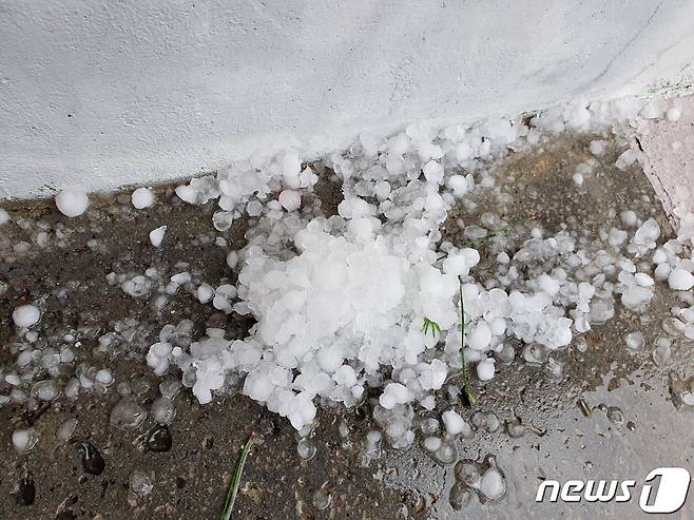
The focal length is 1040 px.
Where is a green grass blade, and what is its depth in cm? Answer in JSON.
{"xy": [462, 347], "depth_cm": 47.5}
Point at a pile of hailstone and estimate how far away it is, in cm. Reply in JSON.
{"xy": [404, 273], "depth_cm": 47.4}
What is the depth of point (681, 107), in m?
0.564
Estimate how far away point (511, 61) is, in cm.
49.2
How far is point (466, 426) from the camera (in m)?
0.474
